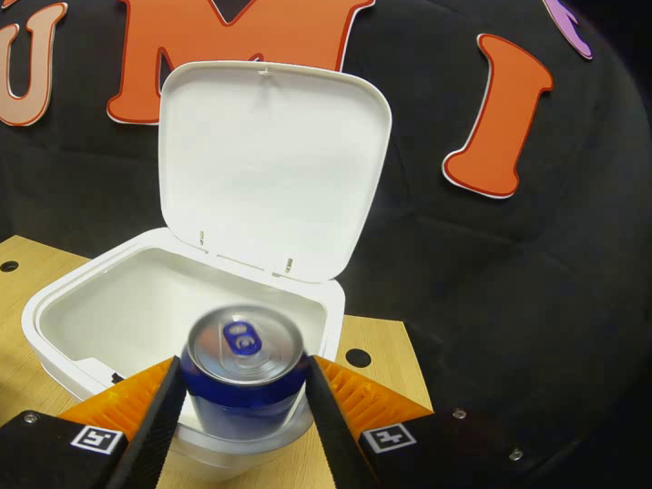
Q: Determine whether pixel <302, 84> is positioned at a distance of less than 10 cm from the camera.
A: no
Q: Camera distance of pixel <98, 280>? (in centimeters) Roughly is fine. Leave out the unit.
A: 17
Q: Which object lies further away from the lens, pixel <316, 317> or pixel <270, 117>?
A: pixel <316, 317>
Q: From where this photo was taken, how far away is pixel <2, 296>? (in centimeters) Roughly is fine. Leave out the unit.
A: 30
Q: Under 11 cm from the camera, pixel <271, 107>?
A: no
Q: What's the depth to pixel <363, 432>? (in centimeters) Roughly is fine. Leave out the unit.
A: 7
